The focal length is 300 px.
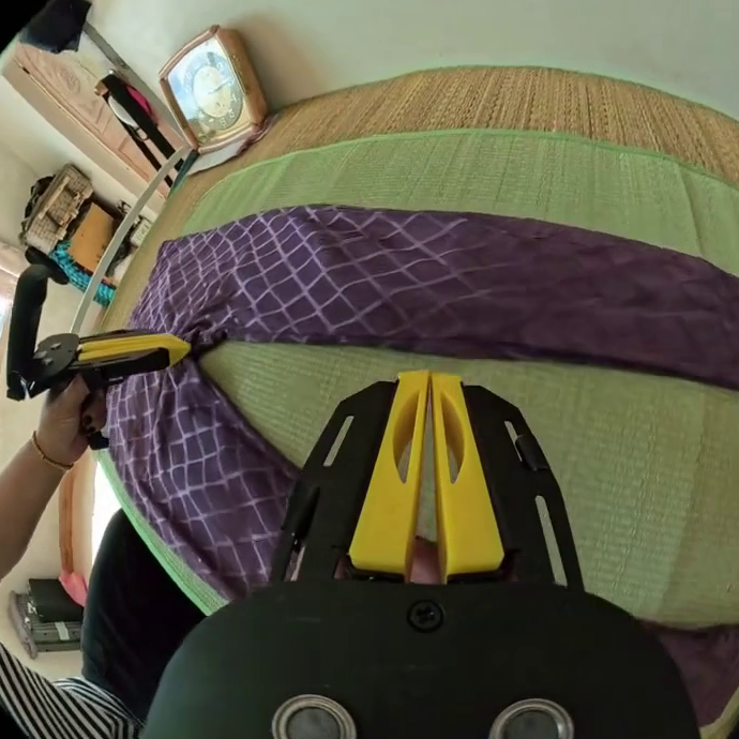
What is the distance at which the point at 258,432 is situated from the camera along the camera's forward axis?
10.82 inches

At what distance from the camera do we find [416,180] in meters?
0.29

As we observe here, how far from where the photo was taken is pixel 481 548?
2.23 inches

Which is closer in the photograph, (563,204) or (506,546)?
(506,546)

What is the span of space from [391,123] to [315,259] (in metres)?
0.27

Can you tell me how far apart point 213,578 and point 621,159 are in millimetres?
604

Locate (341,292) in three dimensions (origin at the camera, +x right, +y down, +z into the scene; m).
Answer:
(-0.027, -0.068, 0.268)

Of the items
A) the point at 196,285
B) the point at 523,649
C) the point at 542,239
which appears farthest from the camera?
the point at 196,285

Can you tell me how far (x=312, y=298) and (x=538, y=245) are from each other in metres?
0.21

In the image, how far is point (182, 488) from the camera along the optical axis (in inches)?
11.21

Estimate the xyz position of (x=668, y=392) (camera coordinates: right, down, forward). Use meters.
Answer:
(0.202, 0.013, 0.137)

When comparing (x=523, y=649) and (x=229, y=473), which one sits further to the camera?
(x=229, y=473)

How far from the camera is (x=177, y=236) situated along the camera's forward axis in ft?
1.78

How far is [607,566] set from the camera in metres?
0.12

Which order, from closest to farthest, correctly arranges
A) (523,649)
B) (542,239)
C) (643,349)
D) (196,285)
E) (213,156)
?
(523,649), (643,349), (542,239), (196,285), (213,156)

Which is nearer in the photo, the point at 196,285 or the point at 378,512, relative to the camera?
the point at 378,512

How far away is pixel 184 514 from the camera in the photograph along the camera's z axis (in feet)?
0.90

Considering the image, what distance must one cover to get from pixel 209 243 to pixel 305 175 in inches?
7.23

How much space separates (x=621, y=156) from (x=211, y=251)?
55.3cm

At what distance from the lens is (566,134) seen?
0.24 meters

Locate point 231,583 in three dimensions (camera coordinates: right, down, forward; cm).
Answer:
(-13.7, 19.2, 22.5)

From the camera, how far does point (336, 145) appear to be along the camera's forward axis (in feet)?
1.27

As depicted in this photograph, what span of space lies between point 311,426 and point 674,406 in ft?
0.92
